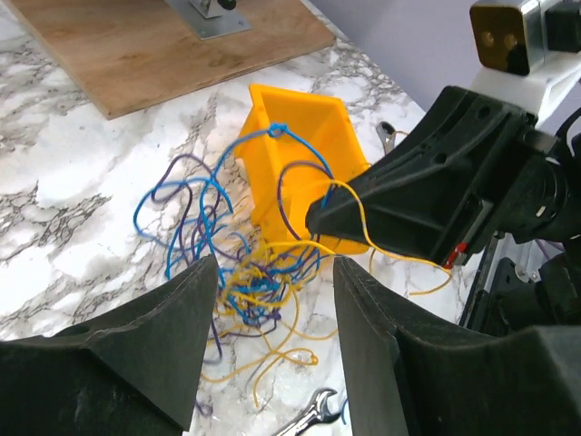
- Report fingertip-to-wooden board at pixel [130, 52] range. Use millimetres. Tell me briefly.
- roughly 375 millimetres
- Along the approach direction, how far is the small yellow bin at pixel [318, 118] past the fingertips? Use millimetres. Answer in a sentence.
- That'd be 290 millimetres.
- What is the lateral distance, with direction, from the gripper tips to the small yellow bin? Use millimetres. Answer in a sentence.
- That's 37 millimetres to the right.
